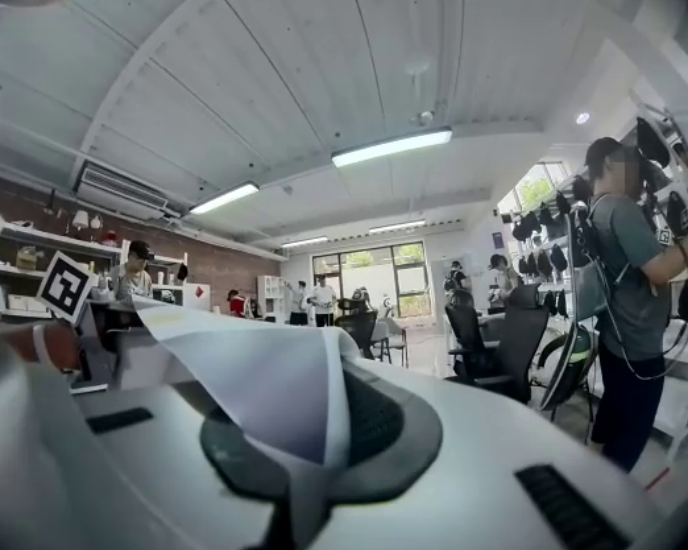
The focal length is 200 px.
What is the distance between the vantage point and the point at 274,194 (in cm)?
291.6

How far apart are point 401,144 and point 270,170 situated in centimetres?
165.3

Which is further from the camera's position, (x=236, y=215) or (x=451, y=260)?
(x=451, y=260)

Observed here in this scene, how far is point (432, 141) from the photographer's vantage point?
1.568 metres

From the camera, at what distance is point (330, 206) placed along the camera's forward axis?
11.673 ft

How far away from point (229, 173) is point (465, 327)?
124.91 inches

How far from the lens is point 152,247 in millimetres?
2622

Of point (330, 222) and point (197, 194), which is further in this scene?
point (330, 222)

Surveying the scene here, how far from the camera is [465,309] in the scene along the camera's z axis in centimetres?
148.1

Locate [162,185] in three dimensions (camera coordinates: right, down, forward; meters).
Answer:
(-2.626, -1.264, 2.054)

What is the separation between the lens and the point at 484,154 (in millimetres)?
2167

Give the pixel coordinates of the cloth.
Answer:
(247, 385)

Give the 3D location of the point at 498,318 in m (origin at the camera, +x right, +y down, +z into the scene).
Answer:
(1.710, 0.503, 1.901)

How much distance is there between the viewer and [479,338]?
1.422m

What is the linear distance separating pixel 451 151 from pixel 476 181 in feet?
3.821

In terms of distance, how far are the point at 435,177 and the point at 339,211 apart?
6.163 feet

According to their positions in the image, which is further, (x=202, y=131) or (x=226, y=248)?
(x=226, y=248)

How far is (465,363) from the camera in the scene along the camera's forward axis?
1.443m
